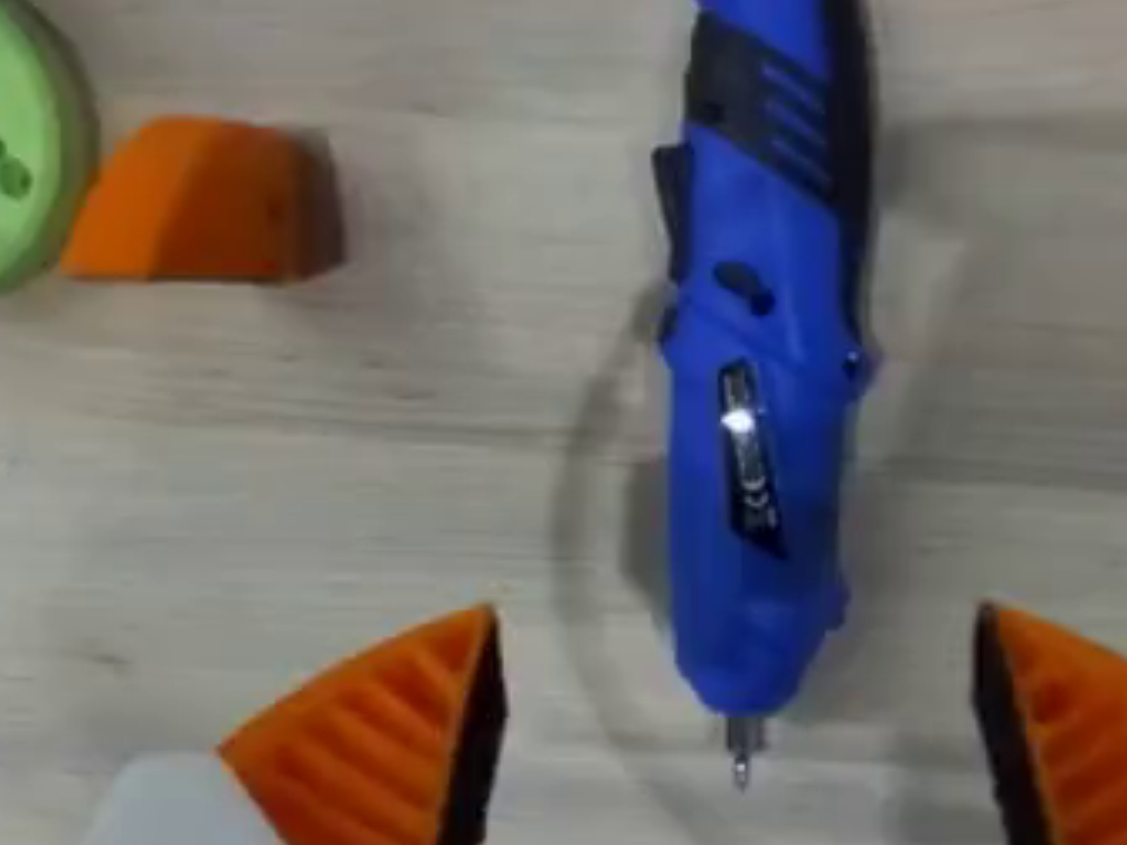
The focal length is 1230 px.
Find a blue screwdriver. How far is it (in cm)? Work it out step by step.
Pixel: (766, 172)
Edges: (672, 390), (863, 390)
Size in pixels = 863 - 672 = 191 px
Actual size ≈ 4.9 cm
Distance from the camera = focal length * actual size / size in pixels = 1230 * 4.9 / 191 = 31.6 cm
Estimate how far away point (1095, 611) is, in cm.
35.7
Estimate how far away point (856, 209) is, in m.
0.310
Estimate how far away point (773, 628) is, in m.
0.320
